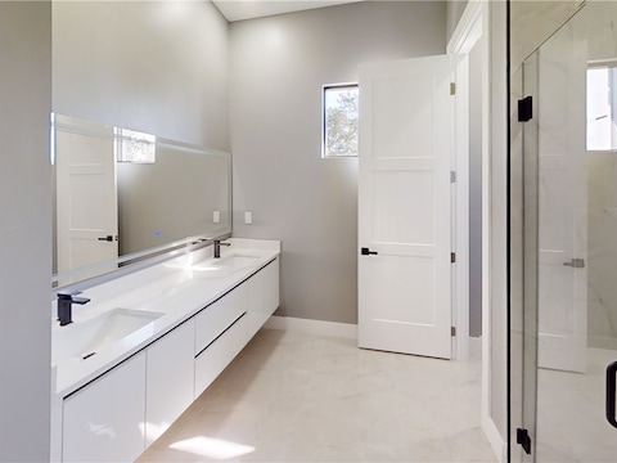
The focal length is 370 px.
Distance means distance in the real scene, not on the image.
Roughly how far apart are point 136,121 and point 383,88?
191 centimetres

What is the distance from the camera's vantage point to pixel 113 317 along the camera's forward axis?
1.85m

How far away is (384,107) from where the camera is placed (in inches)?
119

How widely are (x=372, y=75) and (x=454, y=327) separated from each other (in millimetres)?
2161

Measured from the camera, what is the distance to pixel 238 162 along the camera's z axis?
3.63 m

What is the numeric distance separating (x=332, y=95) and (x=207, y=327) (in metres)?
2.41

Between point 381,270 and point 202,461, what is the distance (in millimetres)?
1890

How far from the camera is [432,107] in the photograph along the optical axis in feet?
9.58

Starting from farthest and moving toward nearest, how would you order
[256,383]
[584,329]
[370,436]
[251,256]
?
[251,256] > [256,383] > [370,436] > [584,329]

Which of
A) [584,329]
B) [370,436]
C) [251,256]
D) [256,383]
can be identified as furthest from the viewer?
[251,256]

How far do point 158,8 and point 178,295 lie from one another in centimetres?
193

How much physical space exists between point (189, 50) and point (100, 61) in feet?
3.52

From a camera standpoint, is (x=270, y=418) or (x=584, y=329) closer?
(x=584, y=329)

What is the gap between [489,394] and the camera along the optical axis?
200cm

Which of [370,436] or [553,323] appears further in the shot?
[370,436]

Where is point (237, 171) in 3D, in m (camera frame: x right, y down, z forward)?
(-0.70, -0.59, 3.63)

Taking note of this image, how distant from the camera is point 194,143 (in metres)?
3.03

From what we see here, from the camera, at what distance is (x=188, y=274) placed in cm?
269

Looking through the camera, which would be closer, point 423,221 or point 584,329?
point 584,329

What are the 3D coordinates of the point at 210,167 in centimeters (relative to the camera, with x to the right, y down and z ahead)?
(-87, -56, 325)

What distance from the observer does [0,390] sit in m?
0.70

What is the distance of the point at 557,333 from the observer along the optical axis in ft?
5.35

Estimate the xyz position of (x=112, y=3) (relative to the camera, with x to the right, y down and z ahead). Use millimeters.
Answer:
(-1100, -1280, 2064)
